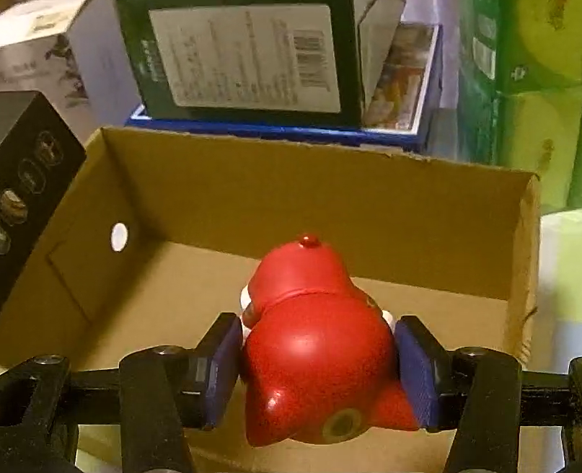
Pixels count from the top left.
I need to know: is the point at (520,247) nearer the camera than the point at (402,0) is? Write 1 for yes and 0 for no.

1

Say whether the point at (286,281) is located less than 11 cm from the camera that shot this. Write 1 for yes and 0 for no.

0

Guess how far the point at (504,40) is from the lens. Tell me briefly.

Estimated at 34.2 cm.

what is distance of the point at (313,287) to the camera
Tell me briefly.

It's about 14.7 cm away.

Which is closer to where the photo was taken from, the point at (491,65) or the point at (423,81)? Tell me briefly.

The point at (491,65), it seems.

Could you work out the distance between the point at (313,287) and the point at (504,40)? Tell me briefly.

Around 28.6 cm.

